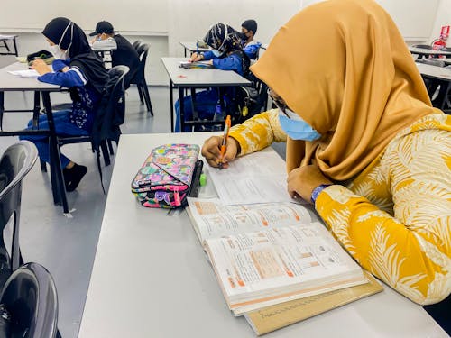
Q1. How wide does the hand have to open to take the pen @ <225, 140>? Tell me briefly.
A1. 0.4 inches wide.

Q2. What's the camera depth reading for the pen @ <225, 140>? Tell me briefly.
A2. About 45.0 inches from the camera.

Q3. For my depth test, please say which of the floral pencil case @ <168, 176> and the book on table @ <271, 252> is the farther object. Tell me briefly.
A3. The floral pencil case, by depth.

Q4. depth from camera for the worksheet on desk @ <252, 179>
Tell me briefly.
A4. It's about 41.9 inches away.

